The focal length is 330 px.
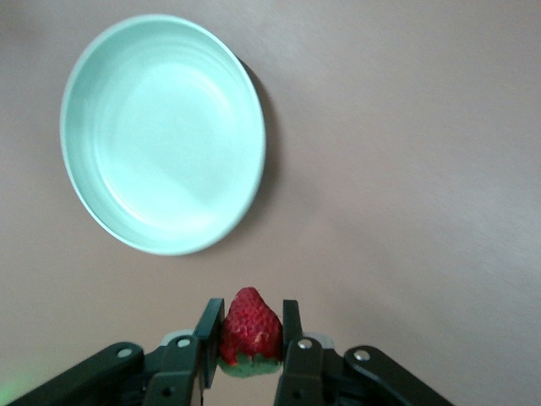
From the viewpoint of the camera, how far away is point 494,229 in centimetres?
24.3

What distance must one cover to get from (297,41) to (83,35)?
21.1 centimetres

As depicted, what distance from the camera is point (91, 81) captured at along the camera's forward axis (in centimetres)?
29.8

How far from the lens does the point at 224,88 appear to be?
27.6 cm

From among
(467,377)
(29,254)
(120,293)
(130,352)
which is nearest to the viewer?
(130,352)

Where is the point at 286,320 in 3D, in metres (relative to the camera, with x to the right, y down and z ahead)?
(0.006, 0.048, 0.139)

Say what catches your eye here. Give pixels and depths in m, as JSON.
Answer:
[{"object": "strawberry", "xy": [251, 331], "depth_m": 0.133}]

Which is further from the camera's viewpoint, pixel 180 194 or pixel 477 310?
pixel 180 194

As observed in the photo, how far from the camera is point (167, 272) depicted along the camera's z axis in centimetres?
32.9

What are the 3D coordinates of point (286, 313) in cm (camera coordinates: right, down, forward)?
(0.6, 4.7, 14.5)

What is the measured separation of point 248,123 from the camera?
0.884 ft

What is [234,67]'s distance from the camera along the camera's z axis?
25.5 centimetres

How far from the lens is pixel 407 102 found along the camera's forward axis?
9.65 inches

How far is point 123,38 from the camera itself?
27.9 cm

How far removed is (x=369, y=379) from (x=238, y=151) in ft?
0.71

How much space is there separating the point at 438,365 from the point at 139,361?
0.844 ft

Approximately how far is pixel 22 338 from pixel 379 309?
0.43m

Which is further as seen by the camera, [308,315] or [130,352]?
[308,315]
